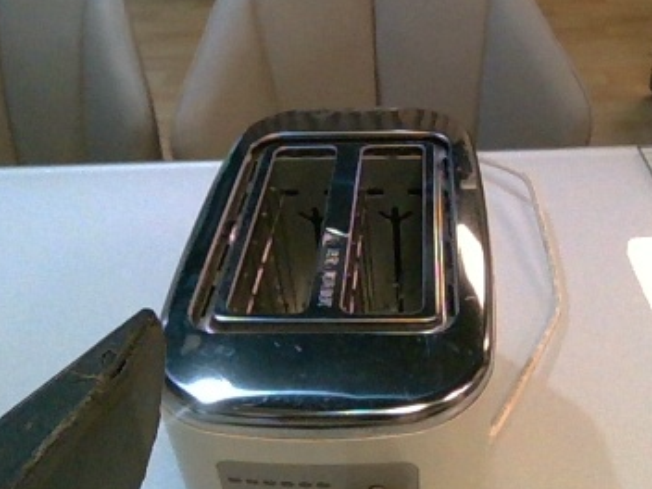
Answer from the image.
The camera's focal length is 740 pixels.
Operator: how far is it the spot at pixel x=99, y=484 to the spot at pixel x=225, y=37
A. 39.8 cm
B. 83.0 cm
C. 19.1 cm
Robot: B
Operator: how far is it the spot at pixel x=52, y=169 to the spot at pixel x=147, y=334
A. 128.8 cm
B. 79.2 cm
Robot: B
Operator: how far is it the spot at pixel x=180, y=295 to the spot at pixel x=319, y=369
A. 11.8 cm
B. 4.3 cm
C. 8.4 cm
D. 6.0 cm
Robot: C
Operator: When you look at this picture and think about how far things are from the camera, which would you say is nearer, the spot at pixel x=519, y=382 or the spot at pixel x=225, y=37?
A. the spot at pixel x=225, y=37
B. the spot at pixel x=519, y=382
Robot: B
